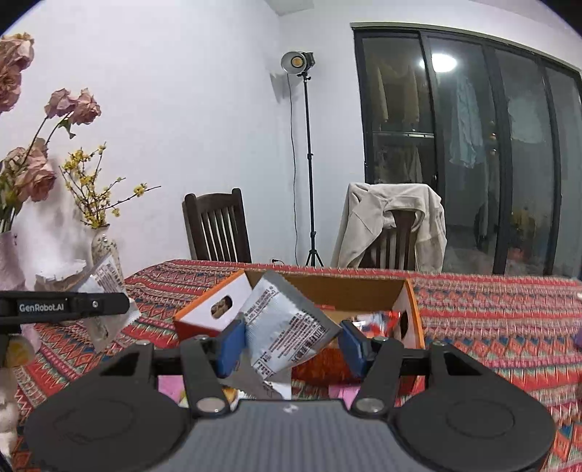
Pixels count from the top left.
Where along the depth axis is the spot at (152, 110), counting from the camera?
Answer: 0.74 metres
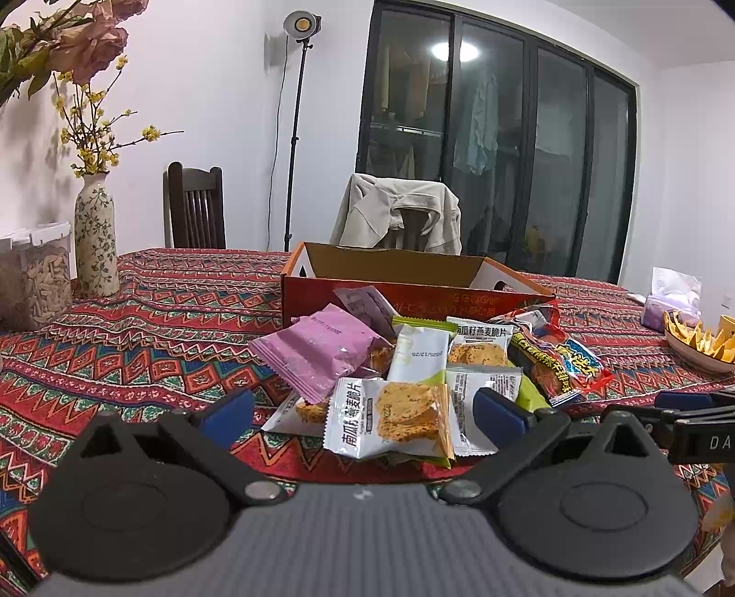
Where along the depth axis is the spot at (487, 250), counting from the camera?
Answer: 2.37 metres
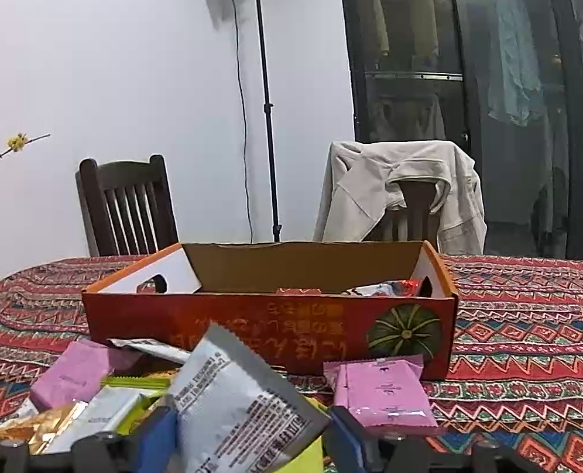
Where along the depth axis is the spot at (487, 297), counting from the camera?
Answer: 0.51 metres
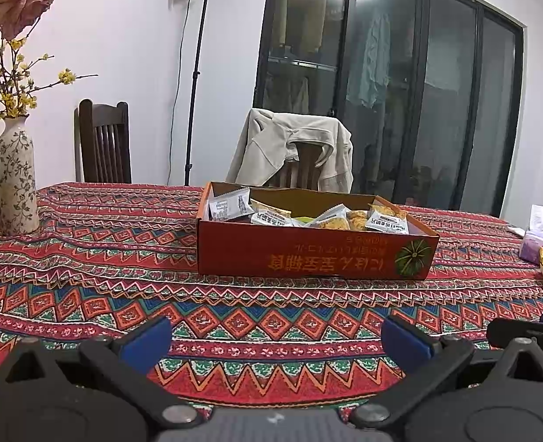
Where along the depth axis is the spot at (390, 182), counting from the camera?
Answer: 2.43 metres
